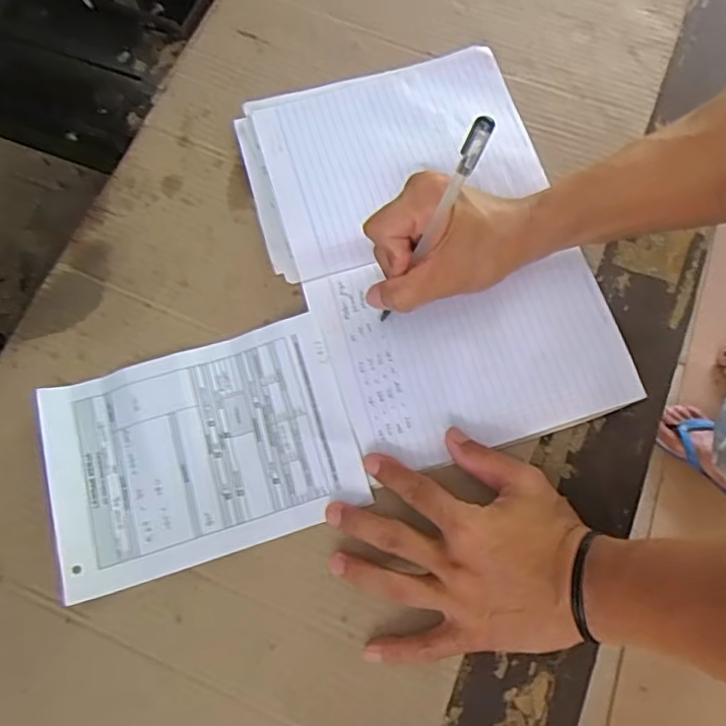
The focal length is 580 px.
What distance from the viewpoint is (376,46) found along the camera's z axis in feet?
1.645

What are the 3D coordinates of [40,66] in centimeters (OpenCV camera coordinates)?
(-28.4, -26.2, 52.0)

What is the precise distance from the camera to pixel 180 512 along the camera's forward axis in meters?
0.411

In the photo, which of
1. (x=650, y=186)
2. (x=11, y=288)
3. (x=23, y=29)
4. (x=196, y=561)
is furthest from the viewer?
(x=11, y=288)

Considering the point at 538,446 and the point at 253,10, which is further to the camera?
the point at 253,10

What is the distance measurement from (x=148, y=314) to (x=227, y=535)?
0.175 metres

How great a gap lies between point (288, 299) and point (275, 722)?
0.282 meters

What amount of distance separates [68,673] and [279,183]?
1.217 feet

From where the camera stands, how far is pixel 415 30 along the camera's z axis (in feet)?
1.643

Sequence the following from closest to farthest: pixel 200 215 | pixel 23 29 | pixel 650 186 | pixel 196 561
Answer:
1. pixel 650 186
2. pixel 196 561
3. pixel 200 215
4. pixel 23 29

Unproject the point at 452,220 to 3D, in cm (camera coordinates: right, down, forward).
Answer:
(5.7, -9.0, 36.5)

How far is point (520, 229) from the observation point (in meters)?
0.374

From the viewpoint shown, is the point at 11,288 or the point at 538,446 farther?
the point at 11,288

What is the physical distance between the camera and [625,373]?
0.400m

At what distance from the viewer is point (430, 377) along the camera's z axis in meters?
0.419

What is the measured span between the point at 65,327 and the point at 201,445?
5.54 inches

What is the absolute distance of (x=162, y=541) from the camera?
0.408m

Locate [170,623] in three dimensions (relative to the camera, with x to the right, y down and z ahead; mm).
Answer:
(-126, 171, 398)

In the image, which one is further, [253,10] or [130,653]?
[253,10]

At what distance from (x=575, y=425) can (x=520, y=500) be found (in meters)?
0.081

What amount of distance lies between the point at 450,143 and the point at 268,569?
0.348m

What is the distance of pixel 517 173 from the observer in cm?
45.5

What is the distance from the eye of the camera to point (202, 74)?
0.495 metres
